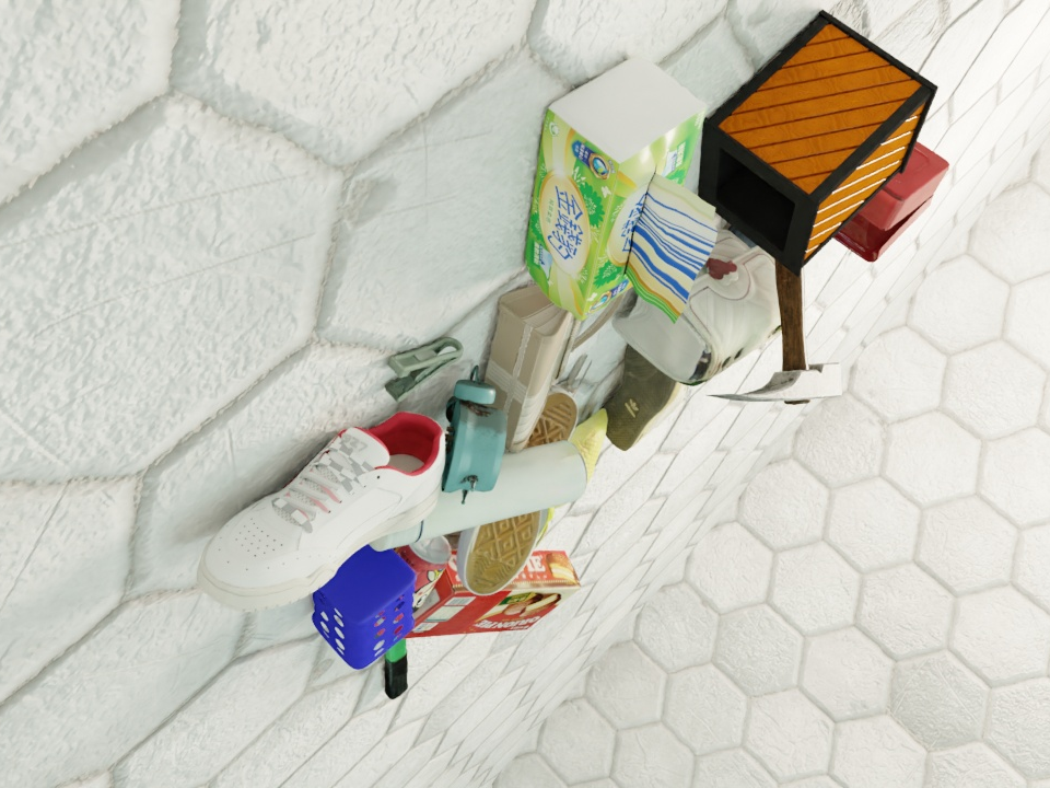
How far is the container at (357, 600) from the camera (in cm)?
101.8
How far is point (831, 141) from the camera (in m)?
0.94
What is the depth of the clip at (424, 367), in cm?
83.8
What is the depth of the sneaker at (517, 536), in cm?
109.9
